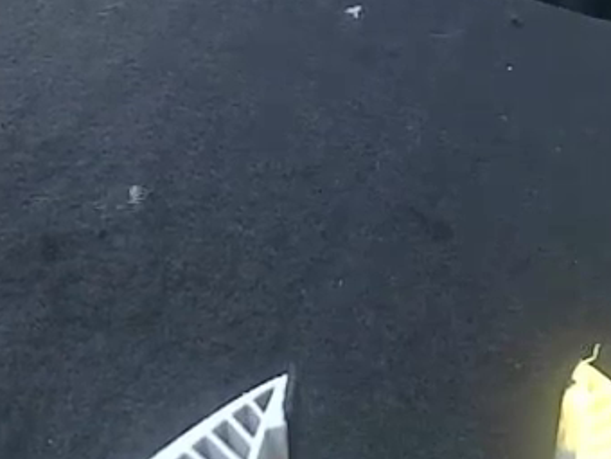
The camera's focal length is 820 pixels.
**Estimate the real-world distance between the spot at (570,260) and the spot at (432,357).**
About 7.4 centimetres, straight-line.

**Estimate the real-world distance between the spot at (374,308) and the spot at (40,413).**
About 10.6 centimetres, straight-line.

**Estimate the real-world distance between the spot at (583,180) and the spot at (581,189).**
About 0.6 centimetres, straight-line.

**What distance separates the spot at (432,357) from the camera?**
Around 25.7 centimetres.

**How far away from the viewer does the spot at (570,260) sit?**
Somewhere near 29.3 centimetres.

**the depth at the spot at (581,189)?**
Roughly 32.3 centimetres.

